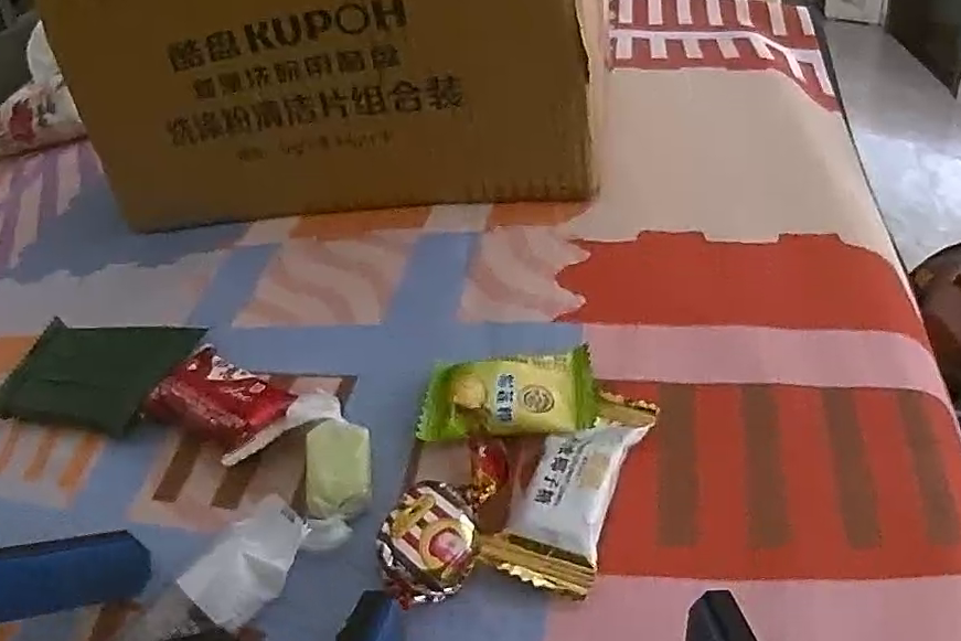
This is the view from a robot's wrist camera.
Prompt: Answer down or up: on screen, which way is the cardboard box at column 382, row 23 from the green packet? Format: JSON
Response: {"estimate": "up"}

Prompt: Toward the round candy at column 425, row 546, does the cardboard box at column 382, row 23 need to move up or down in the image? Format: JSON
Response: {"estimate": "down"}

